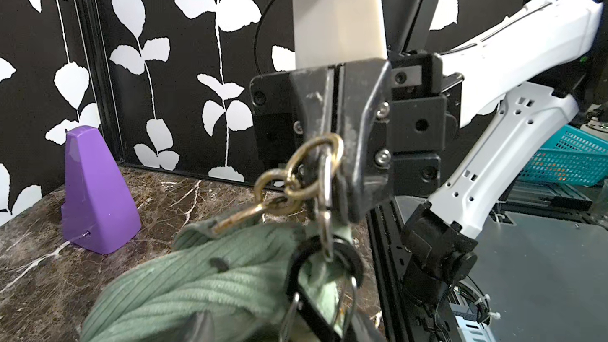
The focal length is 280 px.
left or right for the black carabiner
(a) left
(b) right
(b)
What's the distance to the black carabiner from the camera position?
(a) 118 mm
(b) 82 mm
(b)
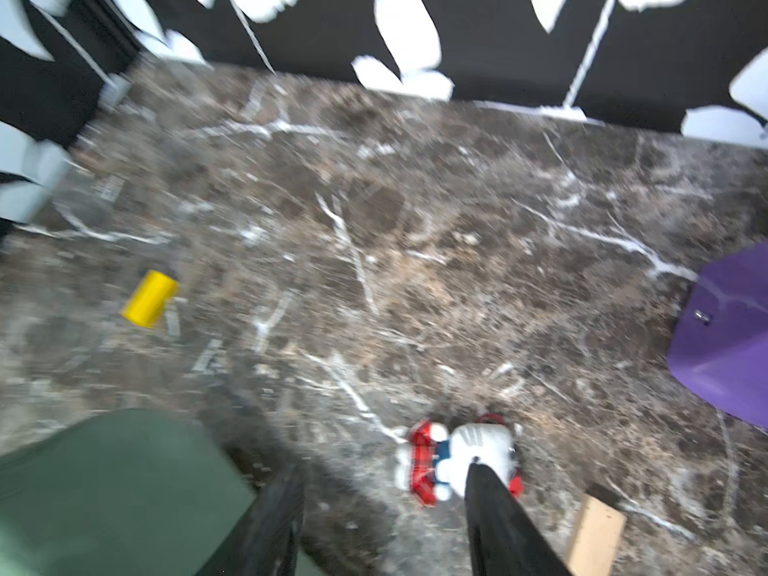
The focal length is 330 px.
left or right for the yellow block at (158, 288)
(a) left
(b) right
(a)
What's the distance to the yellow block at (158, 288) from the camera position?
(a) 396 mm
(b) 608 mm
(a)
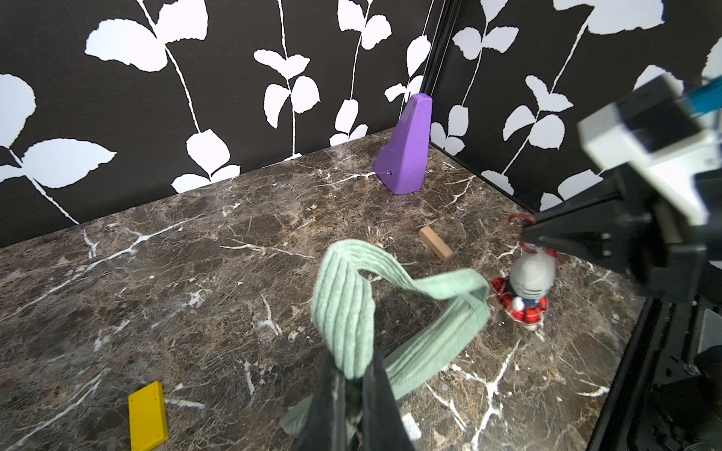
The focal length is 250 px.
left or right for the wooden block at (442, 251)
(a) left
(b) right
(b)
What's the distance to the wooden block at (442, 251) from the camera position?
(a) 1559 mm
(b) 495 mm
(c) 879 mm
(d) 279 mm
(b)
